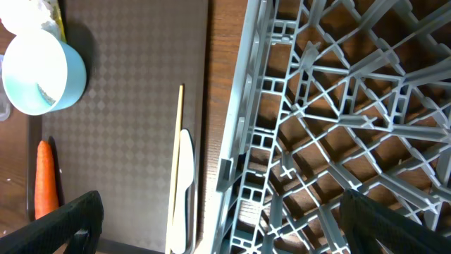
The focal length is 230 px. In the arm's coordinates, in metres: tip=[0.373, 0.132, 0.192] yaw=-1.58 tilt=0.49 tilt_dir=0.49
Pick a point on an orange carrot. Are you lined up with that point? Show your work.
Orange carrot: at (46, 197)
Where the gripper would land: (263, 153)
Gap right in the image ≈ -0.333 m
Gap up in the image ≈ -0.078 m
Image right, in the arm's axes = (cos(yaw), sin(yaw)) = (cos(-1.58), sin(-1.58)) = (-0.009, -1.000)
Image up, in the arm's axes = (-sin(yaw), cos(yaw)) = (1.000, -0.009)
Move = gap right × image right + gap up × image up = -0.333 × (-0.009, -1.000) + (-0.078) × (1.000, -0.009) = (-0.075, 0.334) m
Target = tip + move = (0.373, 0.132) + (-0.075, 0.334) = (0.298, 0.466) m
Distance to move = √((-0.075)² + 0.334²) = 0.342 m
Lined up (within 0.02 m)? 0.342 ≥ 0.02, so no
